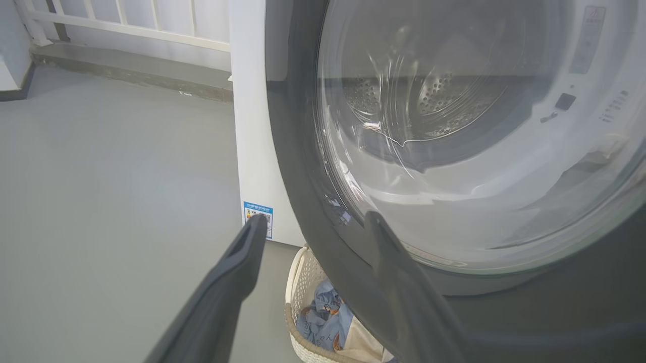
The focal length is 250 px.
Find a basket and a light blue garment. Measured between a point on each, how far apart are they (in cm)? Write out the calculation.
Basket: pixel (301, 270), depth ≈ 43.7 cm
Light blue garment: pixel (324, 320), depth ≈ 44.7 cm
Offset in the image plane ≈ 10.3 cm
Depth offset = 44.7 − 43.7 = 1.0 cm
Total distance = √(offset in the image plane² + depth offset²) = √(10.3² + 1.0²) = 10.3 cm
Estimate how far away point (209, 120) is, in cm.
98.4
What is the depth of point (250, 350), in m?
0.436
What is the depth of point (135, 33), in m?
1.029
